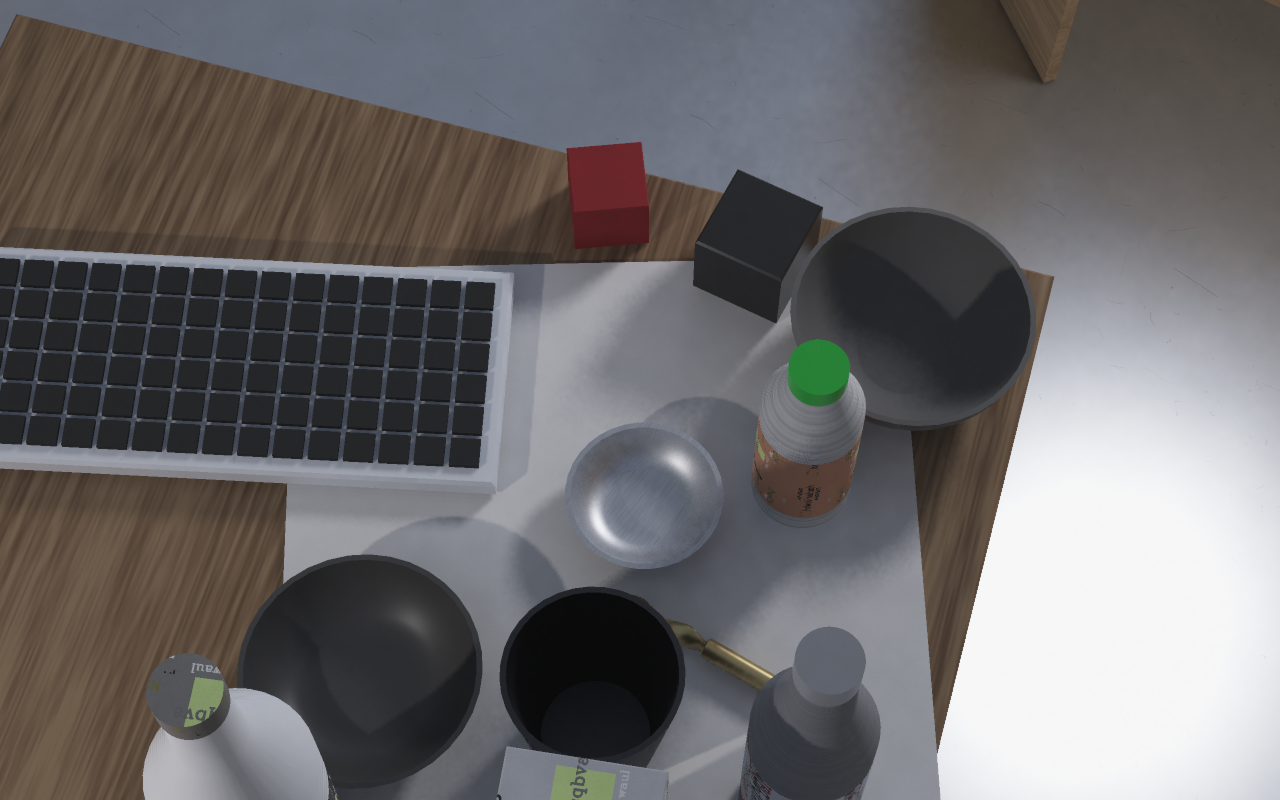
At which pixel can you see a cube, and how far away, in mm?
(608, 195), 1308 mm

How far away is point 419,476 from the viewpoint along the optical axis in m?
1.26

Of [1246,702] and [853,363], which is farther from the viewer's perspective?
[1246,702]

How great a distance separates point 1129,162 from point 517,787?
1.62 m

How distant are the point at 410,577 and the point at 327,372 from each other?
133 millimetres

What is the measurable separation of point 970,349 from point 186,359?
431mm

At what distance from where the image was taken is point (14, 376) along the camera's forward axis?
1285mm

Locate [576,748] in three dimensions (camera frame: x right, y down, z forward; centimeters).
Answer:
(-3.3, 17.9, 121.1)

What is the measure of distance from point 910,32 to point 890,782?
1.46 metres

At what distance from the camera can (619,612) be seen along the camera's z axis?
3.798 feet

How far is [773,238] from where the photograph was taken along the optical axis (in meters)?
1.28

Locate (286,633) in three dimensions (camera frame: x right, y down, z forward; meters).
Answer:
(-0.184, 0.121, 1.225)

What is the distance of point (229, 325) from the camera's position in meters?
1.30

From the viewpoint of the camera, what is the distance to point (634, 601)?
1.14 m

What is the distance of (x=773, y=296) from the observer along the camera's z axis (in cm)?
129.1

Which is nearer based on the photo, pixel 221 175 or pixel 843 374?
pixel 843 374

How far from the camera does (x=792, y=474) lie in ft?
3.95

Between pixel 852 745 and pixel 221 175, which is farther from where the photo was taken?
pixel 221 175
